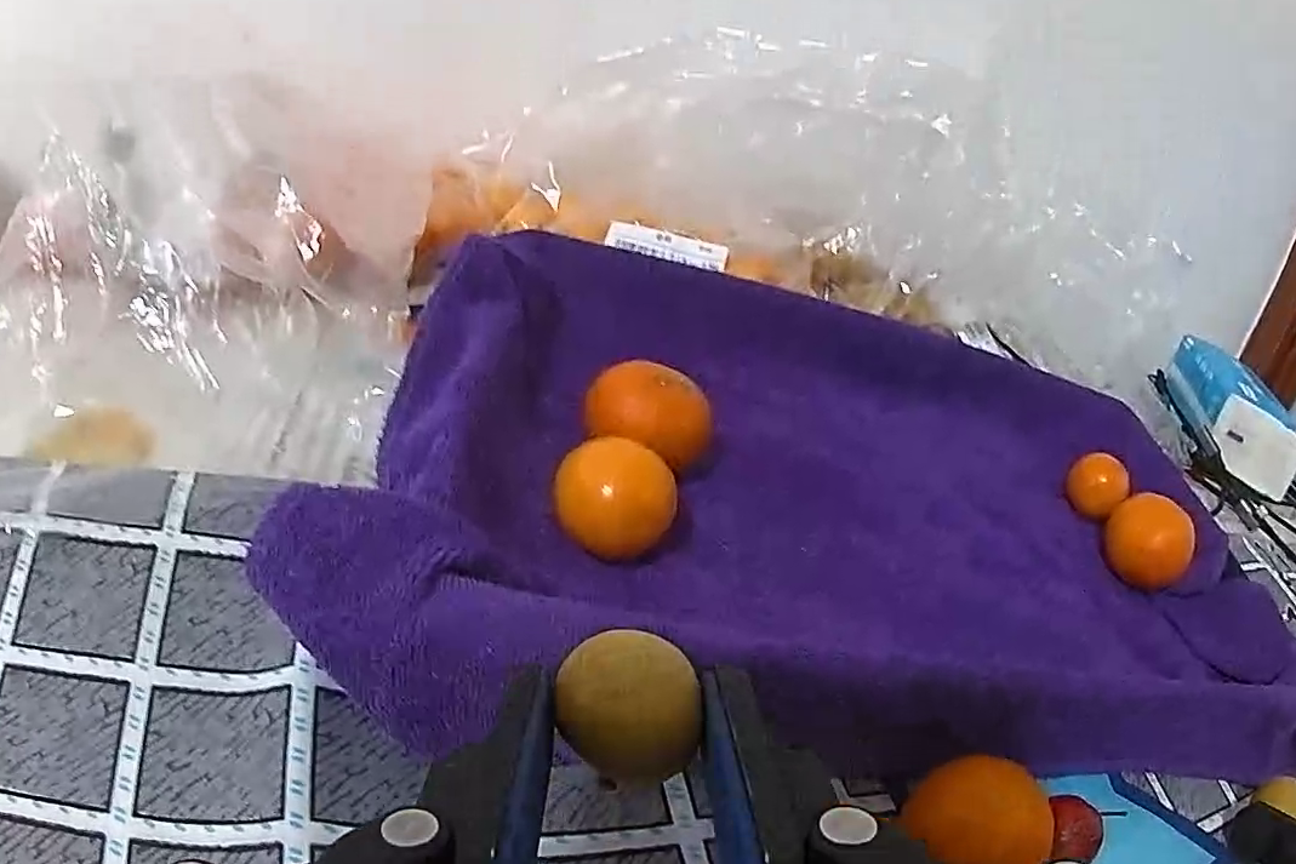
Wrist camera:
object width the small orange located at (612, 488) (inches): 1.3
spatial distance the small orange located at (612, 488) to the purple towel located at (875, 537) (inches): 4.1
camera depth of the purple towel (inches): 9.7
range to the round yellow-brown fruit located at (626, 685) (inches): 4.2
